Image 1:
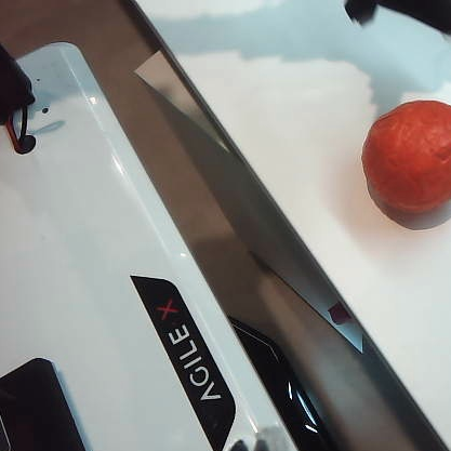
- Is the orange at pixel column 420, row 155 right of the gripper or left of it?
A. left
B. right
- B. right
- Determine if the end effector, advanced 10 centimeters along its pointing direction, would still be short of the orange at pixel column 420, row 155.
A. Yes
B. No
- A. Yes
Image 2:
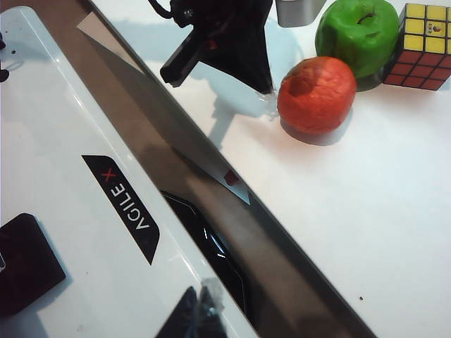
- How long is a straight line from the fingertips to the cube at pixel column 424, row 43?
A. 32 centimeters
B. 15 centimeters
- A. 32 centimeters
